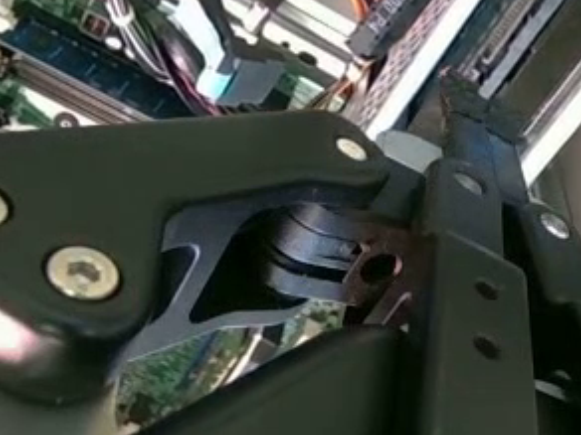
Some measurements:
- Estimate depth: the black power plug @ (390, 10).
- Approx. 154 millimeters
- Estimate depth: the spot at pixel (518, 120).
- Approx. 159 millimeters
- Estimate depth: the spot at pixel (100, 346).
- Approx. 73 millimeters
- Estimate depth: the spot at pixel (223, 161).
- Approx. 100 millimeters
